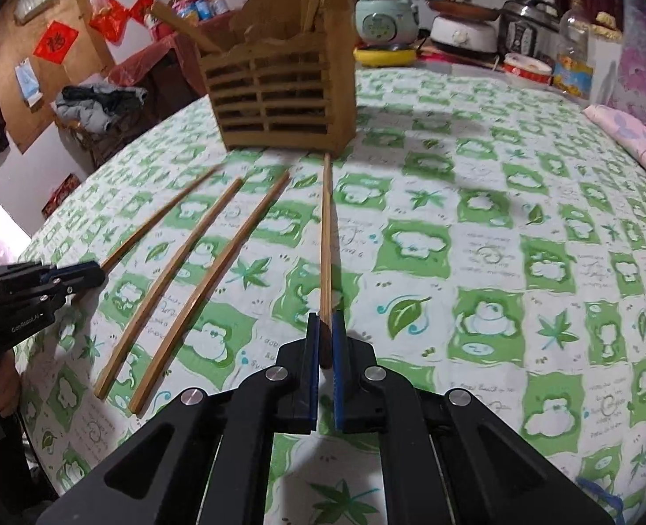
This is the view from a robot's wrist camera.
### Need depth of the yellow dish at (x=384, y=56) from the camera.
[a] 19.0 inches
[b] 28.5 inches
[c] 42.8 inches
a

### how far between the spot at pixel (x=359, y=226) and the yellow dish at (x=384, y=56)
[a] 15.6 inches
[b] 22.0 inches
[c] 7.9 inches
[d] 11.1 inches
b

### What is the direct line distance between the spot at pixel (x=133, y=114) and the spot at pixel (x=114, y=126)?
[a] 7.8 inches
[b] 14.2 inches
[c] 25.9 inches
a

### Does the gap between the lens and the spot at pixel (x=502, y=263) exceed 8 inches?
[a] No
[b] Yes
a

